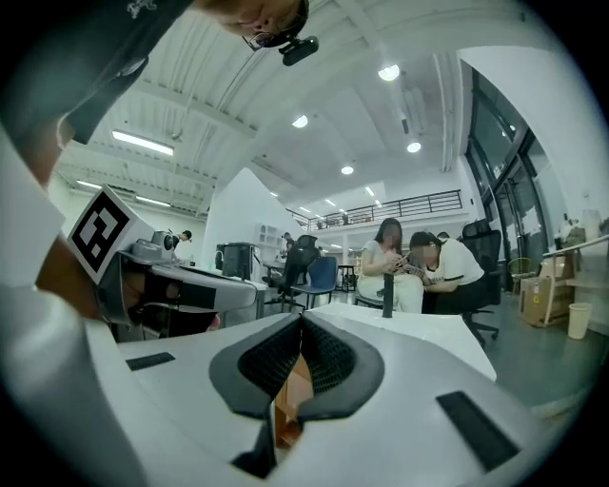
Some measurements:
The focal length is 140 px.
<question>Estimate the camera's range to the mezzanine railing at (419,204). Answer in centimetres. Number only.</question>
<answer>466.3</answer>
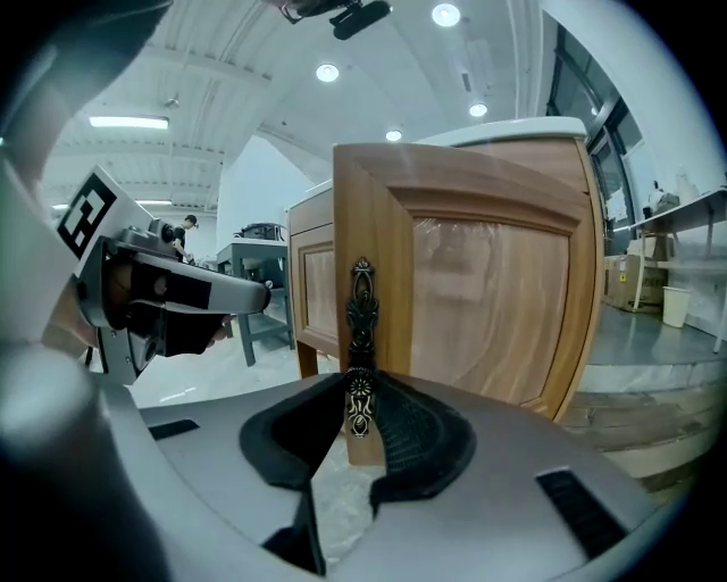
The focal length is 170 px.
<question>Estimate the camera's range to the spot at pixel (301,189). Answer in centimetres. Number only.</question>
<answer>388.8</answer>
